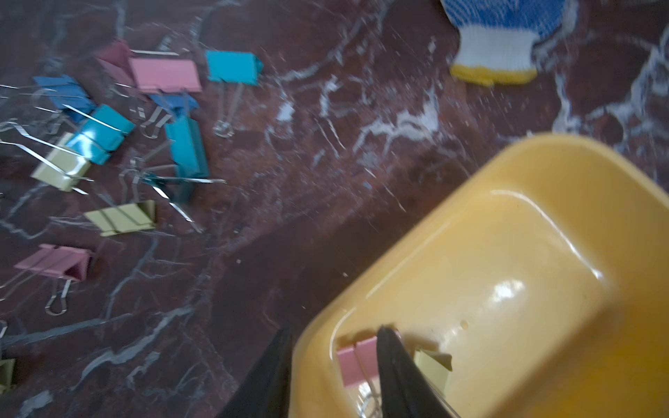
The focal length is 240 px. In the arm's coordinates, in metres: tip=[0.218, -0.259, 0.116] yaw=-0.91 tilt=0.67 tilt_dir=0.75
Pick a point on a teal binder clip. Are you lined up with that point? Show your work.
Teal binder clip: pixel (103, 131)
Going straight down, the gripper lands at: (341, 296)
Gap right in the image ≈ -0.234 m
Gap up in the image ≈ 0.145 m
Image right, in the arm's axes = (cos(yaw), sin(yaw)) = (cos(-0.91), sin(-0.91)) = (0.614, -0.790)
Image up, in the arm's axes = (-sin(yaw), cos(yaw)) = (0.790, 0.614)
Move = gap right × image right + gap up × image up = -0.234 × (0.614, -0.790) + 0.145 × (0.790, 0.614) = (-0.029, 0.274) m
Target = tip + move = (0.218, -0.259) + (-0.029, 0.274) = (0.189, 0.015) m
Distance to move = √((-0.029)² + 0.274²) = 0.276 m
Lined up (within 0.02 m)? 0.276 ≥ 0.02, so no
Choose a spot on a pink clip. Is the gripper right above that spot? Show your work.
Pink clip: pixel (170, 76)
Going straight down, the gripper lands at: (341, 296)
Gap right in the image ≈ -0.161 m
Gap up in the image ≈ 0.190 m
Image right, in the arm's axes = (cos(yaw), sin(yaw)) = (cos(-0.91), sin(-0.91)) = (0.614, -0.790)
Image up, in the arm's axes = (-sin(yaw), cos(yaw)) = (0.790, 0.614)
Move = gap right × image right + gap up × image up = -0.161 × (0.614, -0.790) + 0.190 × (0.790, 0.614) = (0.051, 0.244) m
Target = tip + move = (0.218, -0.259) + (0.051, 0.244) = (0.269, -0.015) m
Distance to move = √(0.051² + 0.244²) = 0.249 m
Lined up (within 0.02 m)? 0.249 ≥ 0.02, so no
